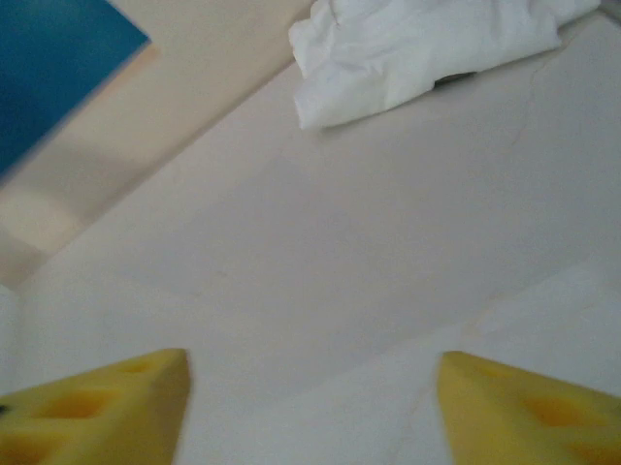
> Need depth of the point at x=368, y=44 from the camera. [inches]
The depth is 13.8 in.
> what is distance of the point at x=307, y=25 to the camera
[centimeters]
Around 42.1 cm.
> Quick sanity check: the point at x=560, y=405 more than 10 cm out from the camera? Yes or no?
No.
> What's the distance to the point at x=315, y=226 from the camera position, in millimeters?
Depth: 365 mm.
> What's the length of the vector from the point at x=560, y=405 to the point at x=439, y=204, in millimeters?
roughly 250 mm
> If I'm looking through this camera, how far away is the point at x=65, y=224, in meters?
0.597 m or so.
